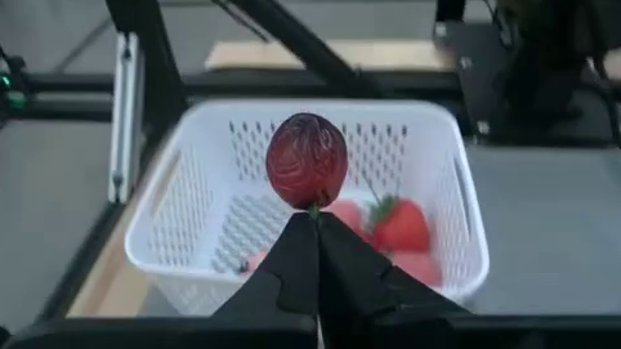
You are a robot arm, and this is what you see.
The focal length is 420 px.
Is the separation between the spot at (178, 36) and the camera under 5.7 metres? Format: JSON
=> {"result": true}
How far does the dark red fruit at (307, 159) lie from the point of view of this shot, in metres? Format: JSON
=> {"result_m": 0.112}
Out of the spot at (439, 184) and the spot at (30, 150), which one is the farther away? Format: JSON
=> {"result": "spot at (30, 150)"}
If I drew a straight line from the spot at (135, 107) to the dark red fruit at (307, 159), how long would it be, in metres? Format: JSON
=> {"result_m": 0.303}
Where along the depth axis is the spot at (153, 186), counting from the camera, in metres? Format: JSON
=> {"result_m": 0.255}
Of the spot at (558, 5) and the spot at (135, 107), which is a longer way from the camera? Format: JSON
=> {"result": "spot at (135, 107)"}
